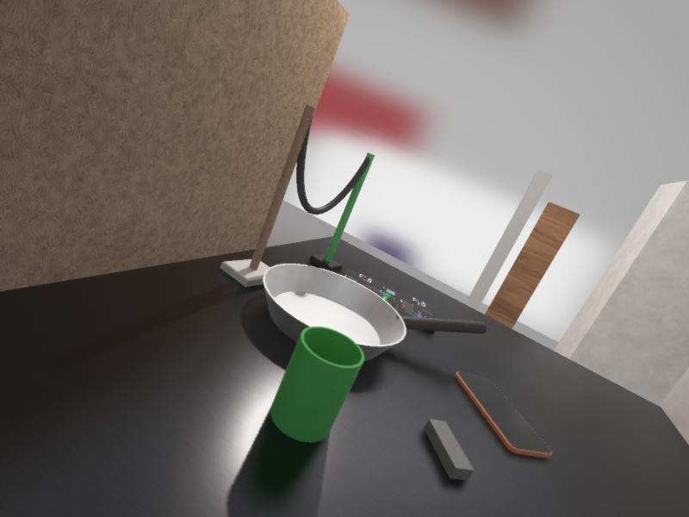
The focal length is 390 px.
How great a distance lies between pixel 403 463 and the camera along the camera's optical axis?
41.1cm

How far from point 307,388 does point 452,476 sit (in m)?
0.193

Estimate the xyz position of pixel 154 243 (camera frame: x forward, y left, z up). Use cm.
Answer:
(86.2, 41.8, 3.3)

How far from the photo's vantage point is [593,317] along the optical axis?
1.529 m

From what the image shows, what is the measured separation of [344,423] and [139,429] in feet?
0.667

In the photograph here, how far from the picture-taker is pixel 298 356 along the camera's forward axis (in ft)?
1.228

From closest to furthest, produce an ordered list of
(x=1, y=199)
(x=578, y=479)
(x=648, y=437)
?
(x=578, y=479) → (x=1, y=199) → (x=648, y=437)

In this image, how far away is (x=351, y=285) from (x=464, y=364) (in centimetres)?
24.5

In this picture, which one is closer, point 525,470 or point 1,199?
point 525,470

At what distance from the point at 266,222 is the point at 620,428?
728 millimetres

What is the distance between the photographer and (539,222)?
186.2cm

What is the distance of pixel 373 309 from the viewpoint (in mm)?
701

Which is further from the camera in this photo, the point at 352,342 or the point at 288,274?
the point at 288,274

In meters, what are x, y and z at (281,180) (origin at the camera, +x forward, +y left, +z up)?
(0.630, 0.102, 0.125)

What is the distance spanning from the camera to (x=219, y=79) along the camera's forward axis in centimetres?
80.5

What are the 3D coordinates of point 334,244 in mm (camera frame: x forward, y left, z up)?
(865, 22, 31)

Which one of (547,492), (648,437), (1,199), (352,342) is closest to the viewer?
(352,342)

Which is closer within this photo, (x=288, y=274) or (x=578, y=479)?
(x=578, y=479)

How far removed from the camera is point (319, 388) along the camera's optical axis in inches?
14.36

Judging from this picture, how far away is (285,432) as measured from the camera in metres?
0.383

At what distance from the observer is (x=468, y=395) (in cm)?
59.7

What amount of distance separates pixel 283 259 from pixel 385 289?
23.4cm
